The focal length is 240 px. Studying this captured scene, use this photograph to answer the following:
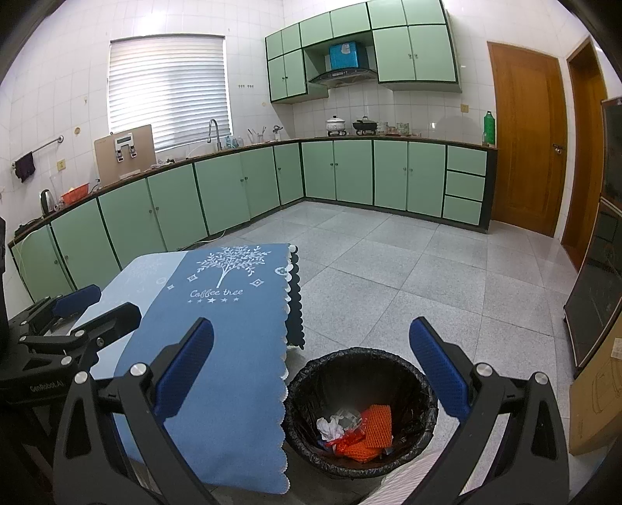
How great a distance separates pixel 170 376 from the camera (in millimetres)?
71

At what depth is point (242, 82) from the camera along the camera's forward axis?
7.395ft

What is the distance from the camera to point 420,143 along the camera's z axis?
1.78 meters

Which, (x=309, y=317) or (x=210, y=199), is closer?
(x=309, y=317)

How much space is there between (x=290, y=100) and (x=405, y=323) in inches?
116.14

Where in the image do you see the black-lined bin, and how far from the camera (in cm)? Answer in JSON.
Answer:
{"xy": [307, 379], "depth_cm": 52.5}

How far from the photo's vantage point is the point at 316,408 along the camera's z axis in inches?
21.62

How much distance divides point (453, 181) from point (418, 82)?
996 millimetres

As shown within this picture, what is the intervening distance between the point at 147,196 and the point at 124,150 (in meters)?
0.49

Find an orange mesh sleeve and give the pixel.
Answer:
(375, 422)

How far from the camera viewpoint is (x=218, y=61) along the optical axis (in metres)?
1.91

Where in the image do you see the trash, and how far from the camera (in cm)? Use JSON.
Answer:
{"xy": [356, 429], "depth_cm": 48.6}

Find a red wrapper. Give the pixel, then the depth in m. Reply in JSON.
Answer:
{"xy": [344, 445], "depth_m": 0.472}

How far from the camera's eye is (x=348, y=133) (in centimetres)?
255.7

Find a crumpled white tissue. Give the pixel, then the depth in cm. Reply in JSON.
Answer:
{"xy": [331, 424], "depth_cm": 54.2}

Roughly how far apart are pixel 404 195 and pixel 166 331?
219.5 cm

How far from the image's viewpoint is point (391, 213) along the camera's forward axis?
228.6 cm

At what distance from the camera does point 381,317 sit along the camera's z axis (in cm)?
107.1

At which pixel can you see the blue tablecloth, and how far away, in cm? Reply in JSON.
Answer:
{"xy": [229, 350], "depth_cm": 35.2}

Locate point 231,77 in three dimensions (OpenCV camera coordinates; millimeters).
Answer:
(-954, -2099, 2119)

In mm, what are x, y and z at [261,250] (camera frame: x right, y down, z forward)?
(-140, -10, 654)

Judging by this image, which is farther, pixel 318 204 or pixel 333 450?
pixel 318 204

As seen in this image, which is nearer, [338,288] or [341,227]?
[338,288]
